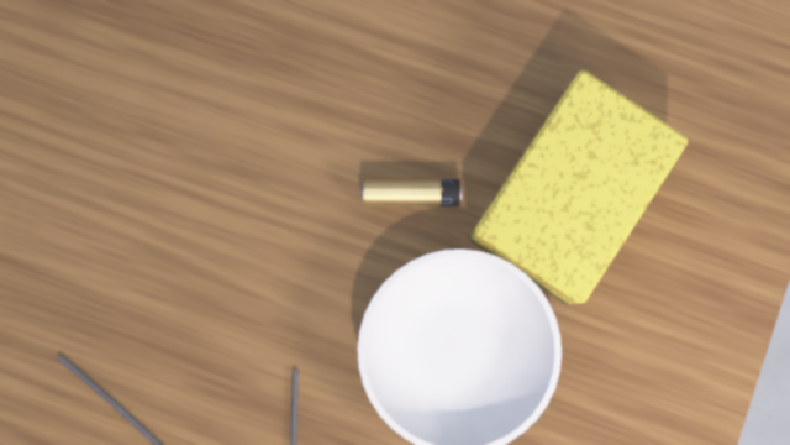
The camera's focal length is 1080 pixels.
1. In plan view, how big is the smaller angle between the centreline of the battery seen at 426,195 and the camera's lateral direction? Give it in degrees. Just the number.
0
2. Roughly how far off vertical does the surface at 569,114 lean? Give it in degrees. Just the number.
90
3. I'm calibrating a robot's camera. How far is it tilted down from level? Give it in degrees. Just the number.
85
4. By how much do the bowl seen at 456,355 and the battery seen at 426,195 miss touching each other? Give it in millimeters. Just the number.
28
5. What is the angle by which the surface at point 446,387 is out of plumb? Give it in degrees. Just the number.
90
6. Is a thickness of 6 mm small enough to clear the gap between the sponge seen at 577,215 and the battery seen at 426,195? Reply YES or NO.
YES
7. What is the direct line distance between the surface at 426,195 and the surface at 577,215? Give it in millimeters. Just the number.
78
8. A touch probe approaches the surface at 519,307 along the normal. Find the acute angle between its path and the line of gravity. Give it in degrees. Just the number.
44
